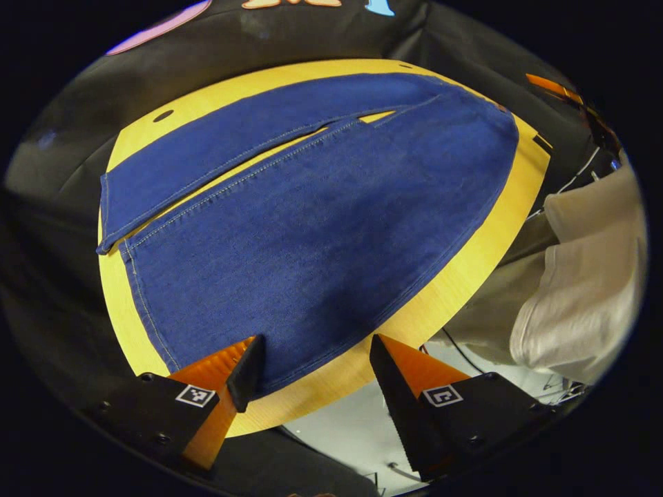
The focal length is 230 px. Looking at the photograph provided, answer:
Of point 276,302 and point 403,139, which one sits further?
point 403,139

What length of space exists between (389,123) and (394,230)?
0.177 metres

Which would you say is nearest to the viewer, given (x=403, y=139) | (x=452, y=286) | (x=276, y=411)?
(x=276, y=411)

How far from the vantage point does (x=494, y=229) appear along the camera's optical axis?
0.180m

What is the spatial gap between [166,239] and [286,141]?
168mm

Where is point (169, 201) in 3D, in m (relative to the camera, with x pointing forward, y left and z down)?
(0.178, 0.166, -0.056)

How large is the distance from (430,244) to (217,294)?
17.0cm

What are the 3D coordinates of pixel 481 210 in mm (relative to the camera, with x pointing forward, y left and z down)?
(183, -151, -44)

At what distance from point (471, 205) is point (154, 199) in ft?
1.092

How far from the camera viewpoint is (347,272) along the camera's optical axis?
15.5 cm

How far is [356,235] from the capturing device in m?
0.168

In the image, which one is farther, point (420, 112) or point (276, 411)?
point (420, 112)

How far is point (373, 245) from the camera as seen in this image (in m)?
0.165

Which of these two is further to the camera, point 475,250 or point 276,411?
point 475,250

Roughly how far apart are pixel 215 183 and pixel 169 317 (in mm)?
148

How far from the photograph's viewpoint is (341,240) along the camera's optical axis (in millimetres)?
165

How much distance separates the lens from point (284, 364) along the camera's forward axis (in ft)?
0.411

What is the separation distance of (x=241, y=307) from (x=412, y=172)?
0.670 ft

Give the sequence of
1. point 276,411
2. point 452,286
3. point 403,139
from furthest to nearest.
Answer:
point 403,139, point 452,286, point 276,411

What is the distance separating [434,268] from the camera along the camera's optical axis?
15.8cm

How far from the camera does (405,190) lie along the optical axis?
0.189m

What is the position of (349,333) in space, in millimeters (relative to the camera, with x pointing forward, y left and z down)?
(137, -13, 64)

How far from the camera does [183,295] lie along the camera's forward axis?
0.139m
